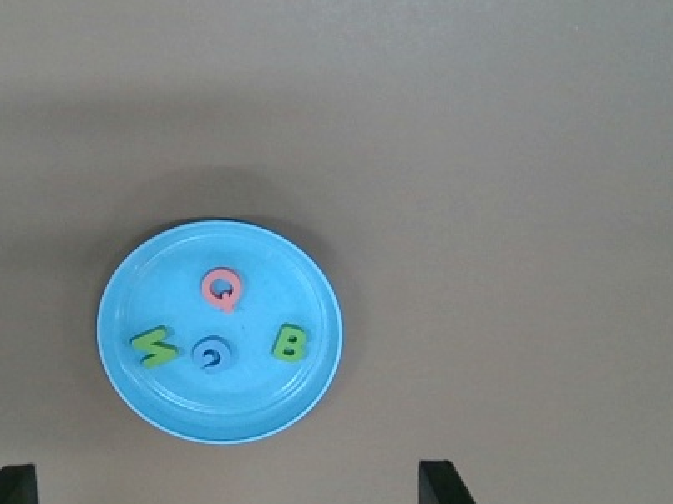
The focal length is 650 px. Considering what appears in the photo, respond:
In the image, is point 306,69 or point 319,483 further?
point 319,483

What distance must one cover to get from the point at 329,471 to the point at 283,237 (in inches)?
8.91

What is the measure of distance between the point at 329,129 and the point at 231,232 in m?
0.111

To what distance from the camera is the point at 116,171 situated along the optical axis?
1.605 feet

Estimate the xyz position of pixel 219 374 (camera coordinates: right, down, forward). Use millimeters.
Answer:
(-101, 105, 549)

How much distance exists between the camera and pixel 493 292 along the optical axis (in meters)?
0.552

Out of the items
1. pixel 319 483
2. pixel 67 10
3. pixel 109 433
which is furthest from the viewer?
pixel 319 483

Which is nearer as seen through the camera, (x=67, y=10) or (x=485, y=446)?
(x=67, y=10)

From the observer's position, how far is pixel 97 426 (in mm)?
556

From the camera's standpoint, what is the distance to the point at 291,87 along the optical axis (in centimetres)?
48.3

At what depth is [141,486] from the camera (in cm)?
58.0

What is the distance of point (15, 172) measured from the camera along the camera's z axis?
1.578ft

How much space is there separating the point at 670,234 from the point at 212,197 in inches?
14.61

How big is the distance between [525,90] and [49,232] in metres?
0.387

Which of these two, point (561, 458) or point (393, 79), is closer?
point (393, 79)

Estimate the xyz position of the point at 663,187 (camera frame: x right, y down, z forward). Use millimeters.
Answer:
(258, -51, 537)

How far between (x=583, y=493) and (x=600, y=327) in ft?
0.550

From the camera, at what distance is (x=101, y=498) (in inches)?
22.82

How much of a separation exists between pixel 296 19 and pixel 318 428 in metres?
0.345

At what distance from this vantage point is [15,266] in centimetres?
50.4

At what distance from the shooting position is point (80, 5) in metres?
0.448

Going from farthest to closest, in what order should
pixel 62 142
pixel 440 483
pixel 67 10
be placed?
pixel 62 142 → pixel 67 10 → pixel 440 483

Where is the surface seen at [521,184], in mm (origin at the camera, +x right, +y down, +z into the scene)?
(145, -54, 525)
